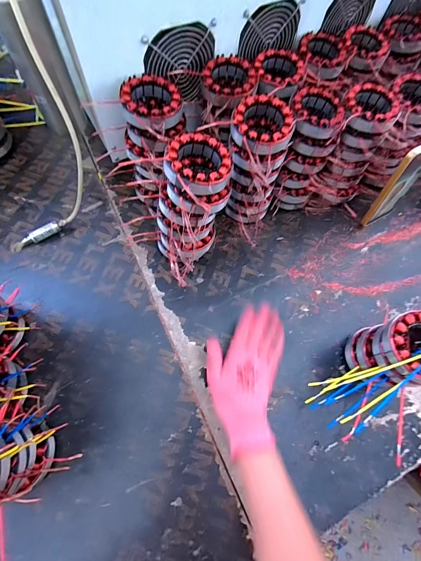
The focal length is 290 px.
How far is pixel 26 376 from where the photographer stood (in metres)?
0.41

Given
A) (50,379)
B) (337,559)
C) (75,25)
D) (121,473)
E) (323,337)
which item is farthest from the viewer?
(337,559)

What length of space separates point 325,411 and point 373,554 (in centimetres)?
73.2

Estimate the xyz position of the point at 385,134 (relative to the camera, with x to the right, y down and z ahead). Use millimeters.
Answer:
(281, -234, 463)

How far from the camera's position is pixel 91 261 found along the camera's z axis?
494 mm

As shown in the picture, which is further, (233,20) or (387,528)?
(387,528)

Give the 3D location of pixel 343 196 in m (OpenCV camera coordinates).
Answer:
(0.264, -0.168, 0.573)

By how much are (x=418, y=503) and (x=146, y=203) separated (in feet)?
3.70

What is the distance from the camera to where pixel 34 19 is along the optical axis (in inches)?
13.47

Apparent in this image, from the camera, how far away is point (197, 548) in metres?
0.36

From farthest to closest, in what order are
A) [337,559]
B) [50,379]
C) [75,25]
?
[337,559]
[50,379]
[75,25]

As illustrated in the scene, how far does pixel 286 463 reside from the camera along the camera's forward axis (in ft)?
1.30

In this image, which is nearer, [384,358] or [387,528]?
[384,358]

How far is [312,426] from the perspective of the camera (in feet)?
1.38

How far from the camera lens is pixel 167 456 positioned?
393 mm

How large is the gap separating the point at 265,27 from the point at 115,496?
0.71 meters

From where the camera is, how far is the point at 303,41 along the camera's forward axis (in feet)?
1.60

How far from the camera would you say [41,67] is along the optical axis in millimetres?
343

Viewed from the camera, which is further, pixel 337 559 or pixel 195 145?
pixel 337 559

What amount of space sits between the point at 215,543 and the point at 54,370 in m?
0.31

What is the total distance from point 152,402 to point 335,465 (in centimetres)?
27.1

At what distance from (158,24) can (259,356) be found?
46.5 cm

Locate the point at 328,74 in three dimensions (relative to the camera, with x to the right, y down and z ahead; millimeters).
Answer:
(195, -341, 476)
